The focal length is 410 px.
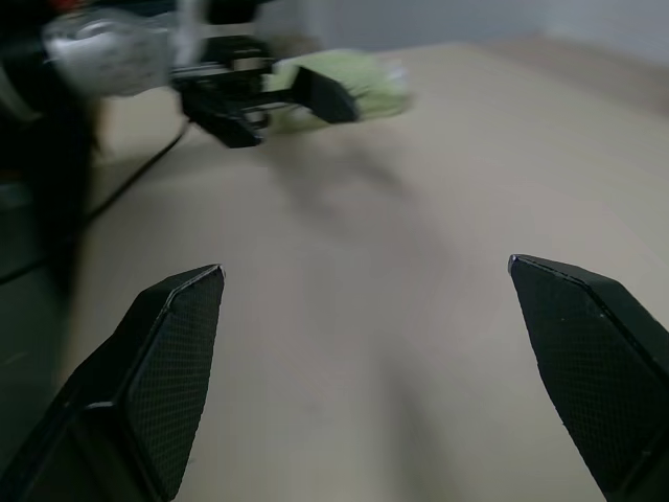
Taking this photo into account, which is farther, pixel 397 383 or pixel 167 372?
pixel 397 383

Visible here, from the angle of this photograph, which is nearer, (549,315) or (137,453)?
(137,453)

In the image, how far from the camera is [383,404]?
0.651ft

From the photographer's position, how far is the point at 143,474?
6.0 centimetres

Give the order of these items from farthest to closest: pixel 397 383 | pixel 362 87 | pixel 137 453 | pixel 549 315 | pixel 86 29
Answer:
pixel 362 87 → pixel 86 29 → pixel 397 383 → pixel 549 315 → pixel 137 453

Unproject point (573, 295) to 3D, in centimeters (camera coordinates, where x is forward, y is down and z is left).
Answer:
(7.6, 0.9, -4.5)

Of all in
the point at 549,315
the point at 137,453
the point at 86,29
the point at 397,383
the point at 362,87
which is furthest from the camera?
the point at 362,87

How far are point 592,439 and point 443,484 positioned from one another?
113 mm

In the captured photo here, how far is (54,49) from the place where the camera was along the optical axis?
0.287 metres

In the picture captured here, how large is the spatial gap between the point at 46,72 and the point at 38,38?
2.3 centimetres

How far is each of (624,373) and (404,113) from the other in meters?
0.461

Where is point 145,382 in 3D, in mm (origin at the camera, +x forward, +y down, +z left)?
(61, 20, 27)

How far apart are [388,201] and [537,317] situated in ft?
0.802

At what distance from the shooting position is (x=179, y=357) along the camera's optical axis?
7.2 cm

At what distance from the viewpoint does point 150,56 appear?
0.303 metres

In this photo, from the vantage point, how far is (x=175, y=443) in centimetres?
6.9

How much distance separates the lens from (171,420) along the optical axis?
0.068m

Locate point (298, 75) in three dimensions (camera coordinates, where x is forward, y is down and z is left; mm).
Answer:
(308, -130, 24)

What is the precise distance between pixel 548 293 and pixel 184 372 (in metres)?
0.074

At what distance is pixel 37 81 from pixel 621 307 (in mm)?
366

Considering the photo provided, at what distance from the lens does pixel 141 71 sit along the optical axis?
30.7cm

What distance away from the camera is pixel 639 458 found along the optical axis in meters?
0.060

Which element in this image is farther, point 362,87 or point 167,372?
point 362,87
